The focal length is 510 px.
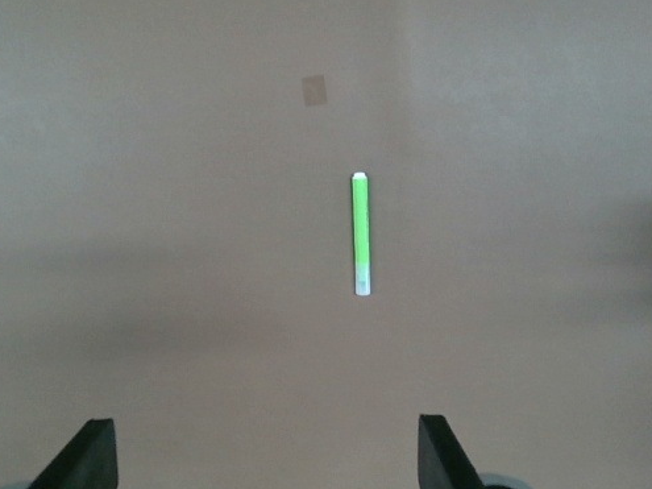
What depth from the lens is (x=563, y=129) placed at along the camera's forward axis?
0.546 m

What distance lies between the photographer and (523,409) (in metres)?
0.594

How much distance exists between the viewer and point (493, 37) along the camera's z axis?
1.732 ft

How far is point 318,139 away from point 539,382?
369 mm

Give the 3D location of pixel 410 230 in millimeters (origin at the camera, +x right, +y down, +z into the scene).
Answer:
(90, -16, 557)

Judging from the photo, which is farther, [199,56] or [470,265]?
[470,265]

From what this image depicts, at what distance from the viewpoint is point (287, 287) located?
0.563 meters

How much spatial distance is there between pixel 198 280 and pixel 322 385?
18.3cm

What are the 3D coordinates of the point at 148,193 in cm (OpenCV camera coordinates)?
(-19.2, -5.6, 54.1)

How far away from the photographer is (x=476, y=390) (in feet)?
1.931

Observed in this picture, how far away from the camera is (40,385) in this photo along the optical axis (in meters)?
0.571

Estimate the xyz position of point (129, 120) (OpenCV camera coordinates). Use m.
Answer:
(-0.208, -0.131, 0.528)

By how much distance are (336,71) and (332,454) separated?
42.7cm

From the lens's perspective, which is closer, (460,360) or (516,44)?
(516,44)

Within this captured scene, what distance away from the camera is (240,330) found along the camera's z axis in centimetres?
56.8

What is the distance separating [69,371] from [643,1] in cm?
73.2

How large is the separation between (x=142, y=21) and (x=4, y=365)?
1.357 ft

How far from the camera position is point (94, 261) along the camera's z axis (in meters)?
0.550

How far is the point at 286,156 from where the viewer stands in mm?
540

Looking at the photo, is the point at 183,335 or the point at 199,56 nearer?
the point at 199,56

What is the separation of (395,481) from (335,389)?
135 millimetres
